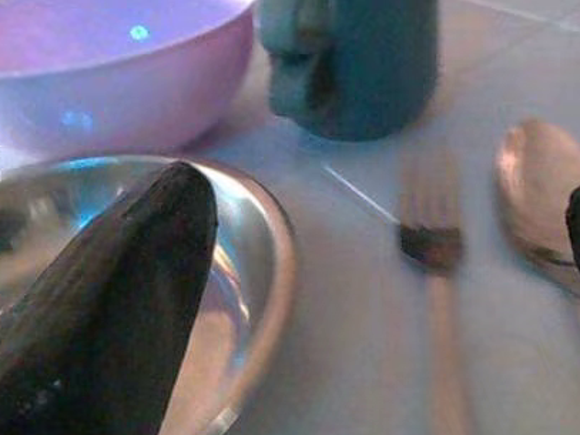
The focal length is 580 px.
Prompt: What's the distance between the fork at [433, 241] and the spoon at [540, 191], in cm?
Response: about 4.2cm

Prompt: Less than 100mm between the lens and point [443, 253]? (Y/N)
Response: N

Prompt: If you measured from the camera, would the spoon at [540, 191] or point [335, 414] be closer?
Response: point [335, 414]

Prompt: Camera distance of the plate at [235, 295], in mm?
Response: about 183mm

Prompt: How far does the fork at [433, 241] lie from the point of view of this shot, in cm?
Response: about 20.3cm

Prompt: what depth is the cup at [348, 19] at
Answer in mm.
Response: about 212mm

